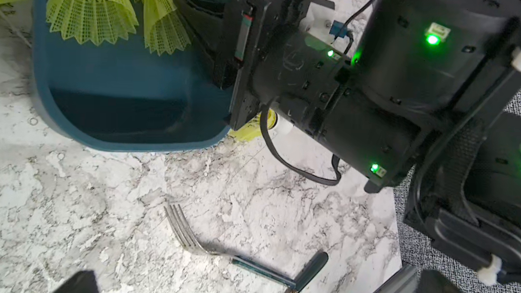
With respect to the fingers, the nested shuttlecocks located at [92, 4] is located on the left.
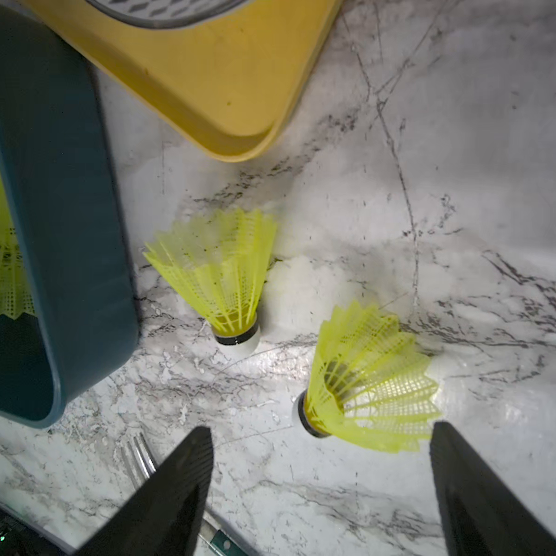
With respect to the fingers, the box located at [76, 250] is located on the left.
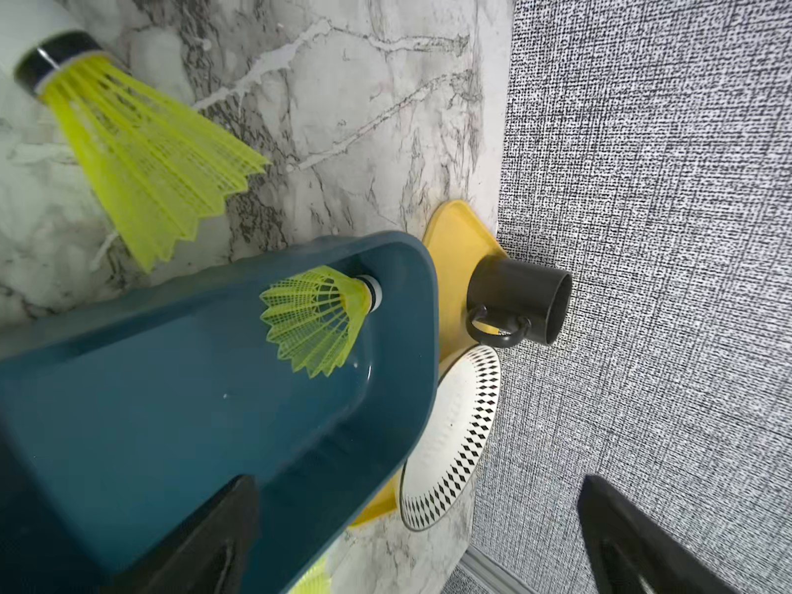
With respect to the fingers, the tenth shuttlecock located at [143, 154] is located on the left.
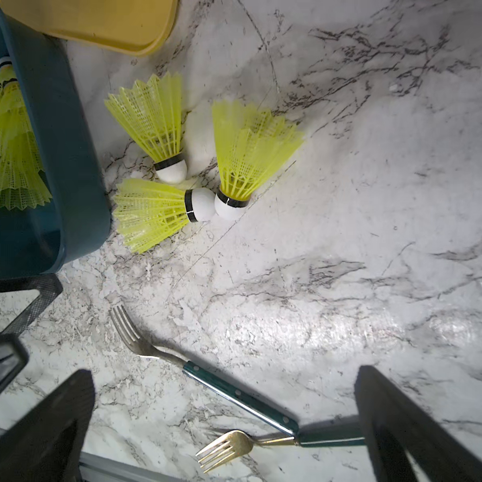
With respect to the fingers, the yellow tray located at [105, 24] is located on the left.
